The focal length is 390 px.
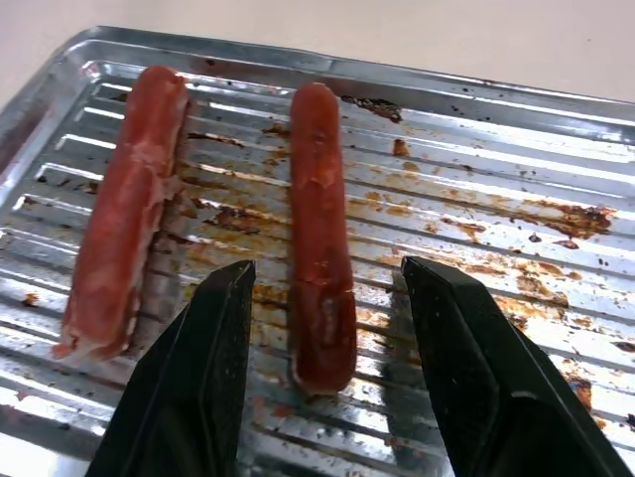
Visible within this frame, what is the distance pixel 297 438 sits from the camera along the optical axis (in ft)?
0.309

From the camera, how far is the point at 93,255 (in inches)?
3.70

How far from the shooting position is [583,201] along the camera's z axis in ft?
0.384

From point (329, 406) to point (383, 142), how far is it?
0.081 meters

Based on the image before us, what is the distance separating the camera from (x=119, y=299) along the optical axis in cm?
9.2

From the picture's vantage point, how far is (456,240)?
0.113 meters

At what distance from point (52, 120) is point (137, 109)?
4.0 cm

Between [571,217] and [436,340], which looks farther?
[571,217]

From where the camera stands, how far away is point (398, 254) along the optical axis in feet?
0.367

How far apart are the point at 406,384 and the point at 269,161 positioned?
0.251ft

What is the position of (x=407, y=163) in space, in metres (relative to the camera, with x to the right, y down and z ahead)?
(0.030, -0.023, 0.123)

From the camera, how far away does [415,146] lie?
126 millimetres

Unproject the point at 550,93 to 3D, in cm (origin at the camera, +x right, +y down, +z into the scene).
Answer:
(7.6, -4.6, 12.4)

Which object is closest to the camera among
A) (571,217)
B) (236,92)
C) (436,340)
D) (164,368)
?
(164,368)

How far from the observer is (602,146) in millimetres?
125

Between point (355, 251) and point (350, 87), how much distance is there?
0.058 m

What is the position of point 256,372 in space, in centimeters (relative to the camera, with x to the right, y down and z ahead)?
(-1.4, 3.4, 10.0)

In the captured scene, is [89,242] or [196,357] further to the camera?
[89,242]

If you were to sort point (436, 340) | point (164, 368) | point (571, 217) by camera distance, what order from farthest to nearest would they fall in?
point (571, 217) → point (436, 340) → point (164, 368)

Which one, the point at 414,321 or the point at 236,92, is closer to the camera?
the point at 414,321

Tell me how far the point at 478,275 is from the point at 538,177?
0.040 metres

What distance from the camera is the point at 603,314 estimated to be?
103mm

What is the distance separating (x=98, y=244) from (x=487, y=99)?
12.2 cm
